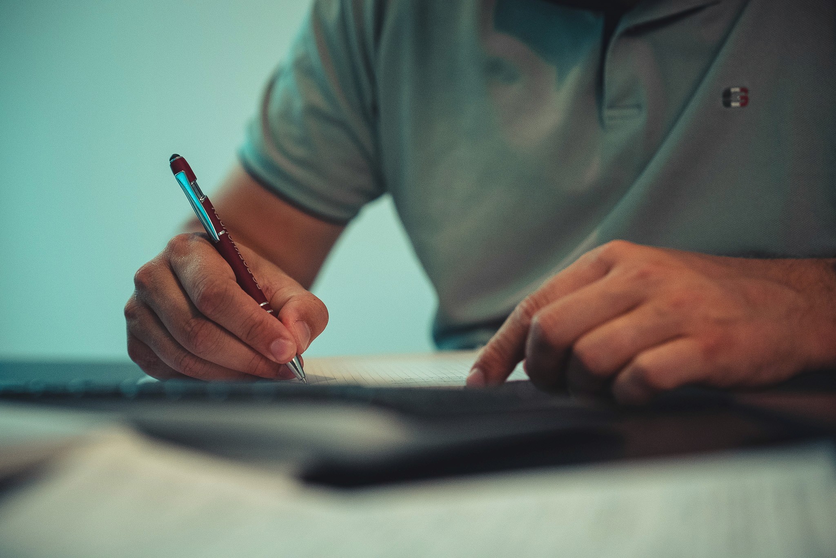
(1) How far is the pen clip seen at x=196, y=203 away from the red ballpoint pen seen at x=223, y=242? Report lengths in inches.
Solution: 0.9 inches.
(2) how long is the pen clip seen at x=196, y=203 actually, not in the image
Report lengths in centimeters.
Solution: 3.9 centimeters.
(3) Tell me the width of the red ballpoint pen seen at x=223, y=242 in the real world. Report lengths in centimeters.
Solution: 0.9 centimeters.
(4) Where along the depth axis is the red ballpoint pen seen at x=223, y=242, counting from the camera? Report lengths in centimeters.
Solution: 30.6 centimeters.
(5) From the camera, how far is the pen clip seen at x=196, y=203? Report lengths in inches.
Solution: 12.1 inches.
